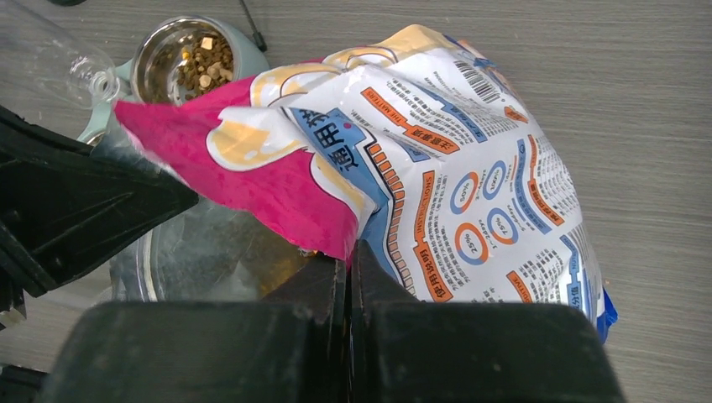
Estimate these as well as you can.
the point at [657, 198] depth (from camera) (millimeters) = 384
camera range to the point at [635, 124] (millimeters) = 393
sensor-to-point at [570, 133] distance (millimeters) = 401
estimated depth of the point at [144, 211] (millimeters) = 196
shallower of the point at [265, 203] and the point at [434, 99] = point at [265, 203]
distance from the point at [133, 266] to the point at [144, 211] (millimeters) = 39
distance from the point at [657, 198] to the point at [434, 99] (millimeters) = 342
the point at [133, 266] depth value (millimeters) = 210
